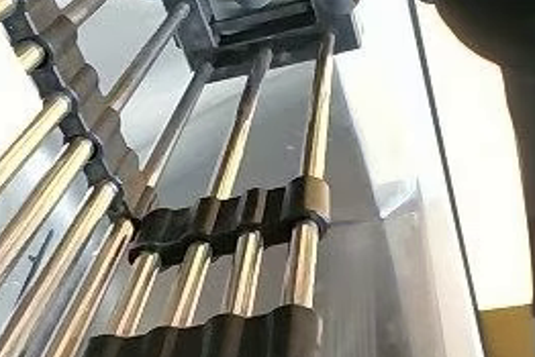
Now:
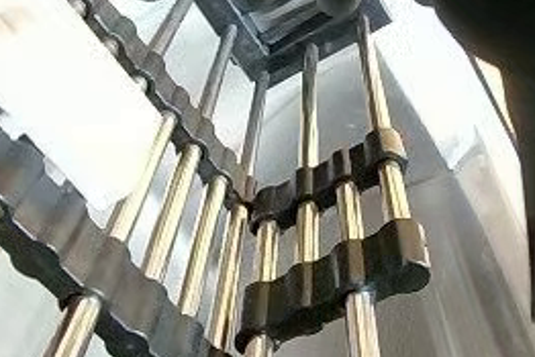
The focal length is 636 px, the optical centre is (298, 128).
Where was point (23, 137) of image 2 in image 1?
out of view
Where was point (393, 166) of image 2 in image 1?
[310, 227]
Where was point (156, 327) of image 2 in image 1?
out of view
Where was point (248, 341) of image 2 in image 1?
out of view
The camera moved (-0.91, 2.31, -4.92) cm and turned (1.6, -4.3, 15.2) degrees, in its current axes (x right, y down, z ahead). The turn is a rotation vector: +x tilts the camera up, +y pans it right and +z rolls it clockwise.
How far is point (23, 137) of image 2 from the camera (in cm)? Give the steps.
Match in image 1: out of view, so can't triangulate
Depth by eye ≈ 20.3 cm
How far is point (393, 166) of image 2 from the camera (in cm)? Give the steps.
Match in image 1: (310, 227)
Lens distortion: small
Without the rotation = (310, 227) rotated by (-1.6, 4.3, -15.2) degrees = (386, 233)
Parallax in y = 233 - 166 = 67 px
Pixels from centre = 233 - 128 = 105 px
Depth = (focal length * move down - pixels from centre * move ahead) / parallax = (636 * 2.31 - 105 * (-4.92)) / 67 = (1469.16 - (-516.6)) / 67 = 1985.76 / 67 = 29.6 cm
